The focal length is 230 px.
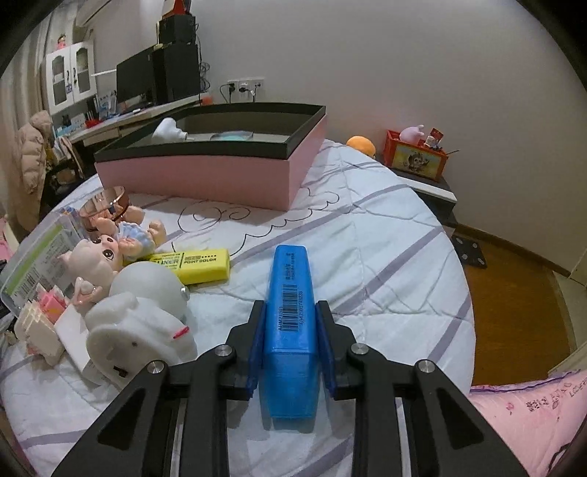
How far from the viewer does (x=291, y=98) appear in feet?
3.565

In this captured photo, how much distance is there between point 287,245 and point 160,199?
15.6 centimetres

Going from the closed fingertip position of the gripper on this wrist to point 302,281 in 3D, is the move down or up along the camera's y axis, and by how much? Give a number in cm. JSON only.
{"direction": "up", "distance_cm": 2.0}

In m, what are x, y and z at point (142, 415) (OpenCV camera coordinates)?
(-0.042, 0.047, 0.041)

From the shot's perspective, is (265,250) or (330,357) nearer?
(330,357)

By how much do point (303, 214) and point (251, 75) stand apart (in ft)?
4.365

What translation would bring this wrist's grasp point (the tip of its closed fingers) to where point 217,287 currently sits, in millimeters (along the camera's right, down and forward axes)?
(-44, -15, 2)

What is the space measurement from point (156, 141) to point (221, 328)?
0.296 meters

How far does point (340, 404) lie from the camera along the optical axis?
0.275ft

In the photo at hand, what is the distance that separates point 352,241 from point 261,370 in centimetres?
10.9

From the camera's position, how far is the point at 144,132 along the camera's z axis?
28.0 cm

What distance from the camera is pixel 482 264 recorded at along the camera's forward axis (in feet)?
3.559

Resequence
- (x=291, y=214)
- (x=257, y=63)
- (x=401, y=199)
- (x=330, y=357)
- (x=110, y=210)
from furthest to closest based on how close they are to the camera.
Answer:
(x=257, y=63) > (x=401, y=199) > (x=291, y=214) > (x=110, y=210) > (x=330, y=357)

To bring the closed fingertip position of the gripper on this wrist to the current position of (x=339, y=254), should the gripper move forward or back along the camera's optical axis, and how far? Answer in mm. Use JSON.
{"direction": "forward", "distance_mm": 22}

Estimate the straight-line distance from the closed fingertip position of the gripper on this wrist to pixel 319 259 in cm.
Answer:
4.1

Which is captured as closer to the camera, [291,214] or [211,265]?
[211,265]

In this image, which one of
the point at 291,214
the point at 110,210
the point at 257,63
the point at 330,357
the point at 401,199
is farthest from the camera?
the point at 257,63

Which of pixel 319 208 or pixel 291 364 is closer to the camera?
pixel 291 364

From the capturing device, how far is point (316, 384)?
8.5 centimetres

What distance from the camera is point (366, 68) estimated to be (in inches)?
33.38

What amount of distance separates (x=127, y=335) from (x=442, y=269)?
7.61 inches

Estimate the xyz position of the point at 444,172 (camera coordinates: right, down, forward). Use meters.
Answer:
(0.963, -0.490, 1.093)

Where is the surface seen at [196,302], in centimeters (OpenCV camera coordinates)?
(-5.5, 3.0, 12.3)

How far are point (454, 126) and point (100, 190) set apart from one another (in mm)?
1519

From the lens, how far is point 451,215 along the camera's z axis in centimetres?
95.3

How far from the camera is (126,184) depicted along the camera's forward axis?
0.217 meters

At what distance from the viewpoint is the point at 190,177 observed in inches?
7.42
